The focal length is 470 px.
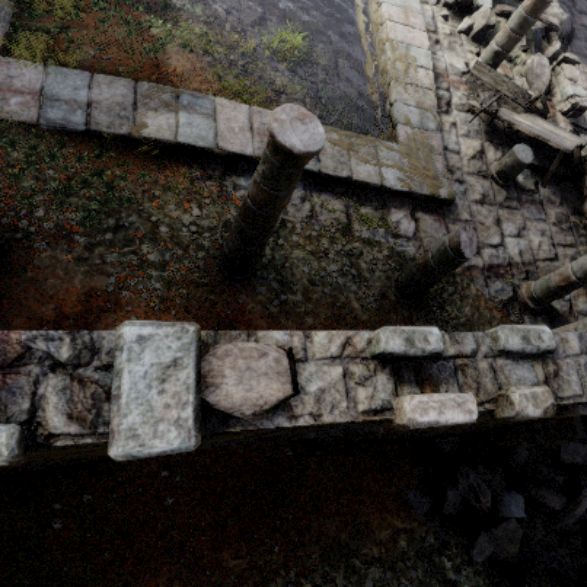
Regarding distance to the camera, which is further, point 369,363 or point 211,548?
point 211,548

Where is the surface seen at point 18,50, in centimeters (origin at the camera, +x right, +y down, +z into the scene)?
(-440, -396, 863)

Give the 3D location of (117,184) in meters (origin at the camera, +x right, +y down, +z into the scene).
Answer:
(-2.83, -1.78, 8.35)

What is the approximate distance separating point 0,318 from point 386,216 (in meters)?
7.00

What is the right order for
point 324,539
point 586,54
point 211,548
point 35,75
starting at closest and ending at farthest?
point 211,548 → point 324,539 → point 35,75 → point 586,54

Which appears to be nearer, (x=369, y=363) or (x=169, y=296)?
(x=369, y=363)

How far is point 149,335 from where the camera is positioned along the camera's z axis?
3.02 metres

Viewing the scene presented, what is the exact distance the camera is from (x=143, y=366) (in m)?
2.95

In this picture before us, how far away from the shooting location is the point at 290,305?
841 centimetres

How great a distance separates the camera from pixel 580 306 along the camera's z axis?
10.7 metres

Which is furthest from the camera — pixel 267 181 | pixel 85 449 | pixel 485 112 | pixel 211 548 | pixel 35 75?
pixel 485 112

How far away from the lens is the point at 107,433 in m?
3.00

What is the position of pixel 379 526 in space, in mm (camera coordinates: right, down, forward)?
(1387, 3708, 7112)

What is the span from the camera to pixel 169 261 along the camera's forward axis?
8.04 metres

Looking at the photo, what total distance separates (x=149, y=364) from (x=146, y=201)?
238 inches

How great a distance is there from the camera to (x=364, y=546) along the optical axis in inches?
272

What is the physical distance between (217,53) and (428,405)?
31.9 ft

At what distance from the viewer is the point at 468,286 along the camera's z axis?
10.0 meters

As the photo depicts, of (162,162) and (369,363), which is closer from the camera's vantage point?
(369,363)

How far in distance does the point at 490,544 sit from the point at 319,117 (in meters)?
9.31

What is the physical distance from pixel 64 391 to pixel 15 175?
6067 mm

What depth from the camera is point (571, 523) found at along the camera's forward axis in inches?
294

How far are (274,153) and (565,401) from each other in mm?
3870
